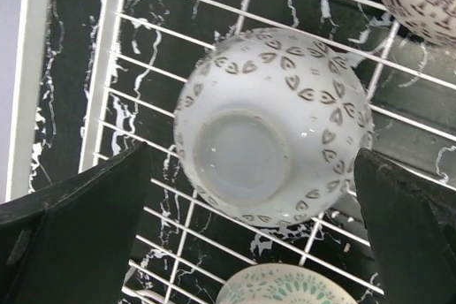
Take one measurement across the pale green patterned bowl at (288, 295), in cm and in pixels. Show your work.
Physical span ≈ 8.5 cm
Edges: (219, 292), (345, 292)
Span in the image = 345 - 219 = 126 px
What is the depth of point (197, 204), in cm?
29.6
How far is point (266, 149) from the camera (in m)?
0.153
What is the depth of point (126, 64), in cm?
28.9
